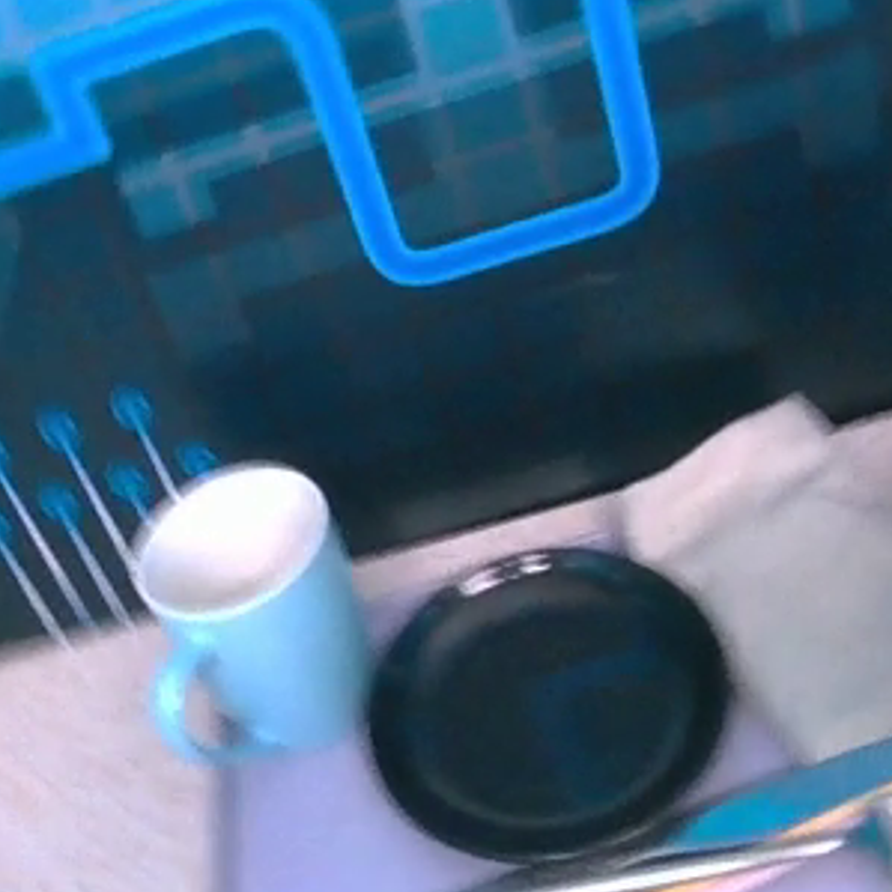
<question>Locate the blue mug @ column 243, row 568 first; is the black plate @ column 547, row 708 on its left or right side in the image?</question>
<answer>Right.</answer>
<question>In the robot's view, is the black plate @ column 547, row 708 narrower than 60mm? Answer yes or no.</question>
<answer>No.</answer>
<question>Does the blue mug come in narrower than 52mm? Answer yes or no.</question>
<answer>No.</answer>
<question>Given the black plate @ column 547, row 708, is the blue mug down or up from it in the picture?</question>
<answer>Up.</answer>
